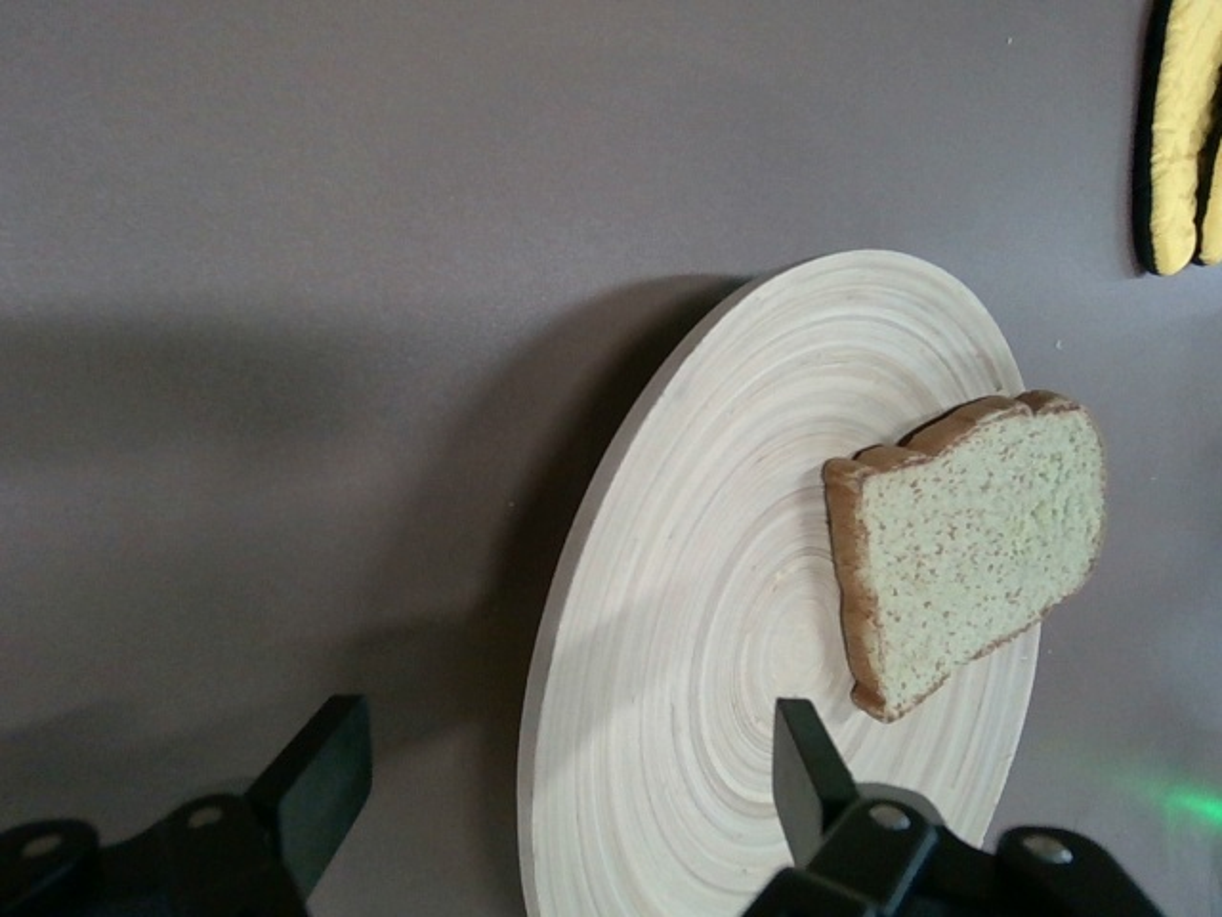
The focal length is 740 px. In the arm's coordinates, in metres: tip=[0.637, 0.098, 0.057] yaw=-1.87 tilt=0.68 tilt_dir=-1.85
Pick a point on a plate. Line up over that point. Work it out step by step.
Plate: at (694, 600)
Spot straight below the gripper: (524, 719)
Gap right in the picture: about 0.082 m
Gap up in the picture: about 0.010 m
Picture right, in the arm's axes = (cos(yaw), sin(yaw)) = (cos(-1.87), sin(-1.87)) = (-0.295, -0.956)
Picture up, in the arm's axes = (-sin(yaw), cos(yaw)) = (0.956, -0.295)
Move = gap right * picture right + gap up * picture up = 0.082 * (-0.295, -0.956) + 0.010 * (0.956, -0.295) = (-0.015, -0.081) m
New position = tip + move = (0.637, 0.098) + (-0.015, -0.081) = (0.622, 0.017) m
Distance to move = sqrt((-0.015)^2 + (-0.081)^2) = 0.082 m
Lined up before moving (within 0.02 m)? 0.082 >= 0.02, so no
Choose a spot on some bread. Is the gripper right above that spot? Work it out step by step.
Bread: at (969, 524)
Spot straight below the gripper: (524, 719)
Gap right in the picture: about 0.214 m
Gap up in the picture: about 0.024 m
Picture right, in the arm's axes = (cos(yaw), sin(yaw)) = (cos(-1.87), sin(-1.87)) = (-0.295, -0.956)
Picture up, in the arm's axes = (-sin(yaw), cos(yaw)) = (0.956, -0.295)
Move = gap right * picture right + gap up * picture up = 0.214 * (-0.295, -0.956) + 0.024 * (0.956, -0.295) = (-0.040, -0.212) m
New position = tip + move = (0.637, 0.098) + (-0.040, -0.212) = (0.597, -0.114) m
Distance to move = sqrt((-0.040)^2 + (-0.212)^2) = 0.216 m
Lined up (within 0.02 m)? 0.216 >= 0.02, so no
